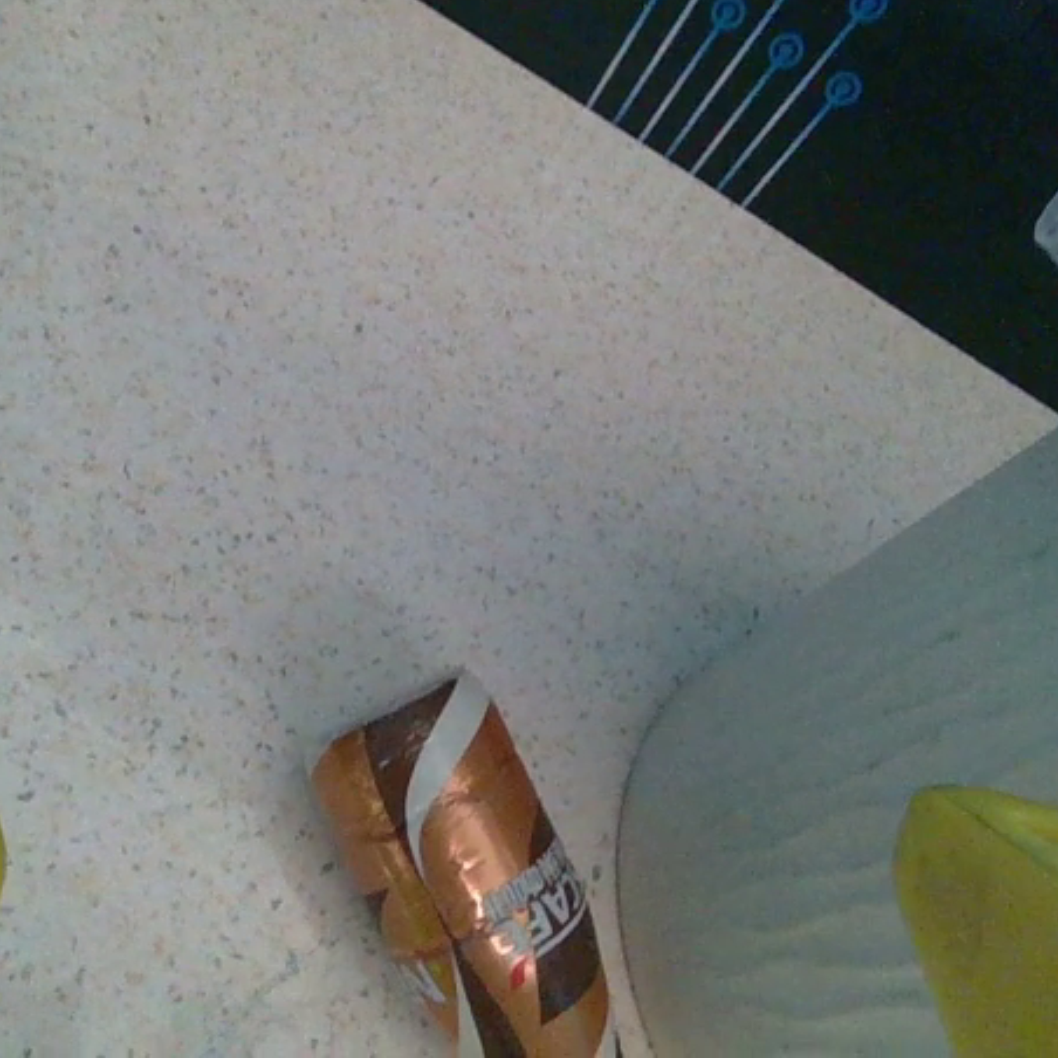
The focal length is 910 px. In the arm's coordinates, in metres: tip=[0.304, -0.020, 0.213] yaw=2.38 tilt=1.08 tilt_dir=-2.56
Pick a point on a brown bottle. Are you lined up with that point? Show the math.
Brown bottle: pixel (469, 874)
Going straight down, the gripper lands at: (162, 969)
Gap right in the image ≈ 0.066 m
Gap up in the image ≈ 0.022 m
Image right, in the arm's axes = (cos(yaw), sin(yaw)) = (cos(2.38), sin(2.38)) = (-0.724, 0.690)
Image up, in the arm's axes = (-sin(yaw), cos(yaw)) = (-0.690, -0.724)
Move = gap right × image right + gap up × image up = 0.066 × (-0.724, 0.690) + 0.022 × (-0.690, -0.724) = (-0.063, 0.030) m
Goal = tip + move = (0.304, -0.020) + (-0.063, 0.030) = (0.241, 0.010) m
Distance to move = √((-0.063)² + 0.030²) = 0.070 m
Lined up (within 0.02 m)? 0.070 ≥ 0.02, so no
